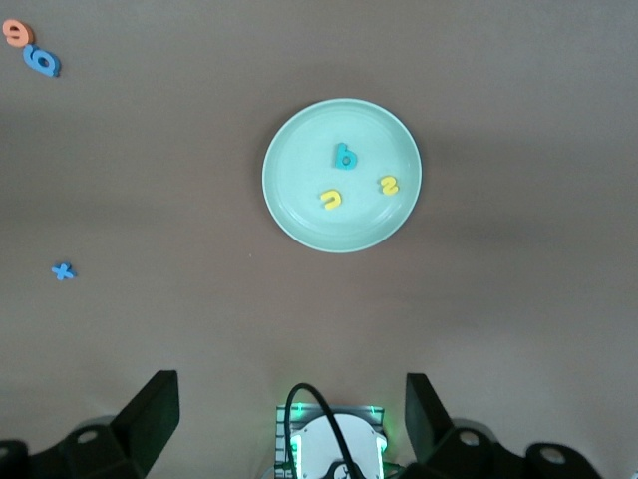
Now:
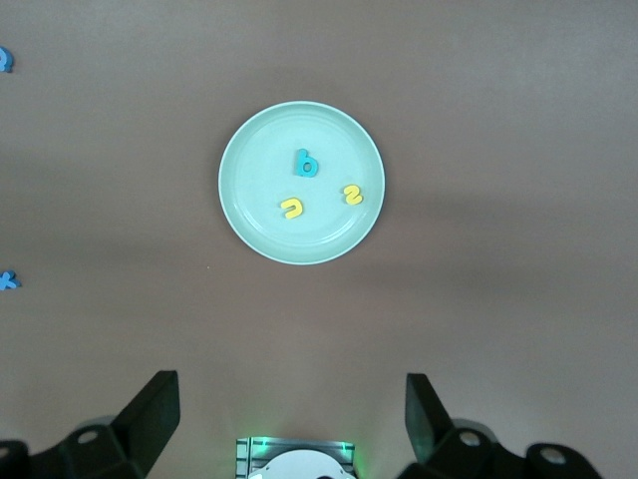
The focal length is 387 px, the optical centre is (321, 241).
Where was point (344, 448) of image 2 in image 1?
[374, 412]
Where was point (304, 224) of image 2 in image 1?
[342, 213]
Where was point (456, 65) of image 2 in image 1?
[494, 56]
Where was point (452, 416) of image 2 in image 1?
[474, 383]
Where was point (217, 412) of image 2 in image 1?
[259, 383]
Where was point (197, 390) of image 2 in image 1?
[241, 364]
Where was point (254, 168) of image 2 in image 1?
[295, 162]
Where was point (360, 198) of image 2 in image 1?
[396, 188]
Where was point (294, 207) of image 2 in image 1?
[333, 198]
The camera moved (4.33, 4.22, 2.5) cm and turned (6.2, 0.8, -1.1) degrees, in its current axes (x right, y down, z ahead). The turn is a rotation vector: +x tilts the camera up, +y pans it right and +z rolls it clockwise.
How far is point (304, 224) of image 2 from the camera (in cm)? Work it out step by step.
In image 1: (342, 213)
Lens distortion: small
With the camera's turn undone = (342, 213) rotated by (-6.2, -0.8, 1.1) degrees = (337, 255)
Parallax in x = 337 − 304 = 33 px
Pixels from centre = 337 − 321 = 16 px
Depth = (focal length × move right − pixels from centre × move ahead) / parallax = (387 × 4.33 − 16 × 2.5) / 33 = (1675.71 − 40) / 33 = 1635.71 / 33 = 49.6 cm
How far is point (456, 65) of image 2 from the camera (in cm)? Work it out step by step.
In image 1: (494, 56)
Lens distortion: small
With the camera's turn undone = (494, 56) rotated by (-6.2, -0.8, 1.1) degrees = (483, 109)
Parallax in y = 109 − 65 = 44 px
Pixels from centre = 109 − 241 = -132 px
Depth = (focal length × move down − pixels from centre × move ahead) / parallax = (387 × 4.22 − (-132) × 2.5) / 44 = (1633.14 − (-330)) / 44 = 1963.14 / 44 = 44.6 cm
